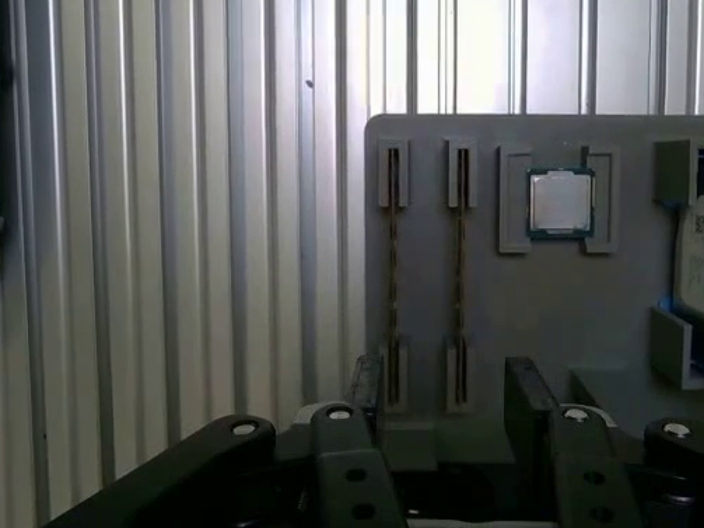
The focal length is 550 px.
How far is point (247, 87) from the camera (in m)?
0.31
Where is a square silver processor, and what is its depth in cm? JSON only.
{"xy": [561, 193], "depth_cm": 29.4}
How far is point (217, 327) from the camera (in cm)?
31.6
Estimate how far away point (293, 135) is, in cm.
31.0
